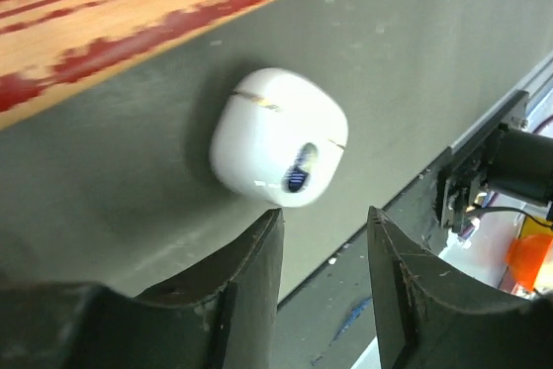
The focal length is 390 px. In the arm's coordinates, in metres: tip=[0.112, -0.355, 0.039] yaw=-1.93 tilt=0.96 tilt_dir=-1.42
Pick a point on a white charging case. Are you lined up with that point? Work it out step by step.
White charging case: at (280, 136)
Where the gripper would land if lowered straight down: (275, 196)
Gap right in the image ≈ -0.017 m
Gap up in the image ≈ 0.039 m
Image right, in the arm's axes = (cos(yaw), sin(yaw)) = (cos(-1.93), sin(-1.93)) = (-0.352, -0.936)
Image up, in the arm's axes = (-sin(yaw), cos(yaw)) = (0.936, -0.352)
Move = gap right * image right + gap up * image up = -0.017 * (-0.352, -0.936) + 0.039 * (0.936, -0.352) = (0.042, 0.002) m
Target = tip + move = (0.112, -0.355) + (0.042, 0.002) = (0.154, -0.353) m
Length of the move = sqrt(0.042^2 + 0.002^2) = 0.042 m
Lined up (within 0.02 m)? 0.042 >= 0.02, so no
